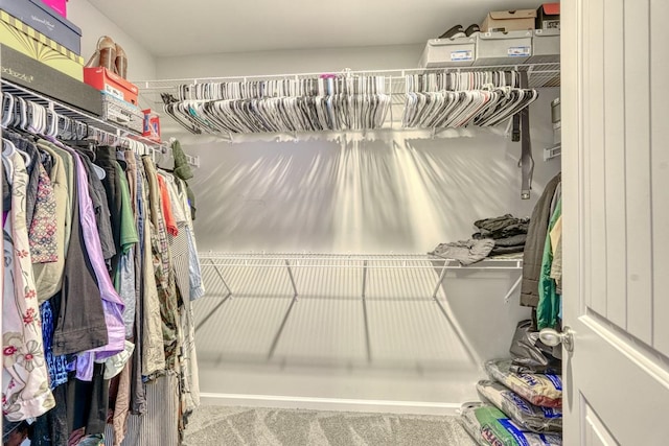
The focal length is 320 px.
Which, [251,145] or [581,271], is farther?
[251,145]

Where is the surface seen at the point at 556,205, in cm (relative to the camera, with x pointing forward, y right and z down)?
(145, 100, -8)

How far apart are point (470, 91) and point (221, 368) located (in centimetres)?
221

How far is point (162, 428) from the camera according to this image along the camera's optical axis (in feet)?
4.67

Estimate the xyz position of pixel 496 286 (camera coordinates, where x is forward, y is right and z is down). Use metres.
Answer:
(1.99, 1.00, 0.40)

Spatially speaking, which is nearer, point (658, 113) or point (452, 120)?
point (658, 113)

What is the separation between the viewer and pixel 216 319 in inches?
84.6

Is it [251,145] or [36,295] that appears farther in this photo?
[251,145]

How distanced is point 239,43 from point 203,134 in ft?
2.01

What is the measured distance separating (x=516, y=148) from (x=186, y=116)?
75.3 inches

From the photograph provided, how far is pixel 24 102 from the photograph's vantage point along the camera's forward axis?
98cm

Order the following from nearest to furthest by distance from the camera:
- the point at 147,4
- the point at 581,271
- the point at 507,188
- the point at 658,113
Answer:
1. the point at 658,113
2. the point at 581,271
3. the point at 147,4
4. the point at 507,188

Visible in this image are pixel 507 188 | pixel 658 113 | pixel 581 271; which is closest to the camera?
pixel 658 113

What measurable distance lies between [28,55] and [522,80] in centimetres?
203

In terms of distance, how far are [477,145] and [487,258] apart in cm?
72

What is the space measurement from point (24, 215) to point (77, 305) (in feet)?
0.96

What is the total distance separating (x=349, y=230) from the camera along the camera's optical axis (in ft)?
6.73

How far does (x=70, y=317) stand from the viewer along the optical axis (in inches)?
37.2

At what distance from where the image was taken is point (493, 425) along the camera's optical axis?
165 centimetres

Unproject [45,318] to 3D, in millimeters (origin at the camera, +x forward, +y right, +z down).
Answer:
(942, -850, 280)

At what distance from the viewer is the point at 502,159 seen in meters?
1.96

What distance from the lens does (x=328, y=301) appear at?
2086mm

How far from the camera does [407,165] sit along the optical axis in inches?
79.0
